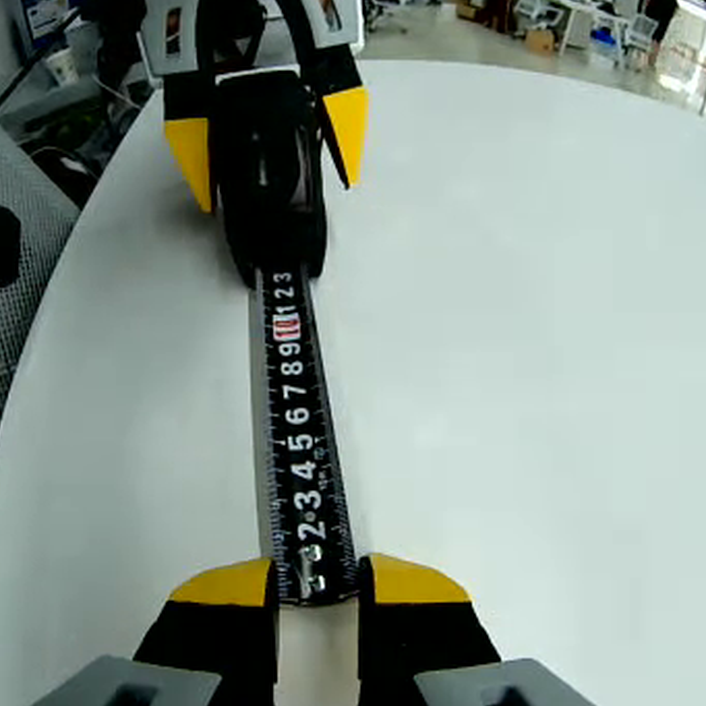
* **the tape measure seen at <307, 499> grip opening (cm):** 2.2
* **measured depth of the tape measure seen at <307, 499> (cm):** 12.9
